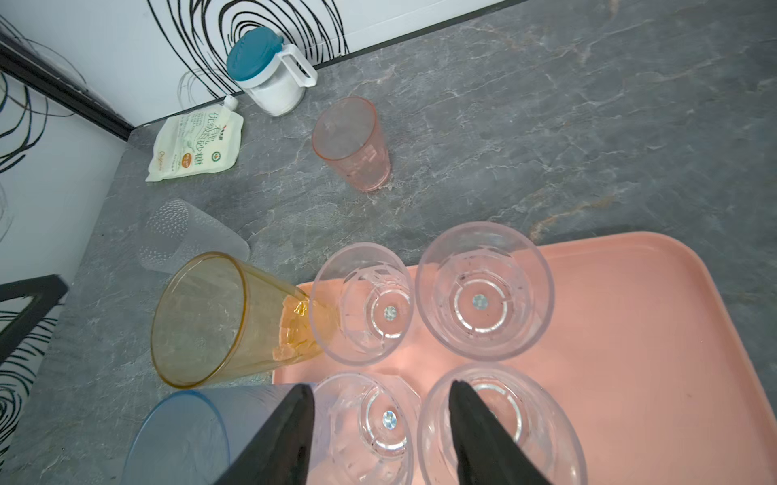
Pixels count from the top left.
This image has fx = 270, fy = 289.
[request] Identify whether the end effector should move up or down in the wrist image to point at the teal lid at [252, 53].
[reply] Up
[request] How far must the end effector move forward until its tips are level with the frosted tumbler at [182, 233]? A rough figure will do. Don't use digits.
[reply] Twenty centimetres
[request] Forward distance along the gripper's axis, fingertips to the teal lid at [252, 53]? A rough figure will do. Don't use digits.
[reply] Thirty-nine centimetres
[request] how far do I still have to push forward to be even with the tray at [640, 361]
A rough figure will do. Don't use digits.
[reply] Eight centimetres
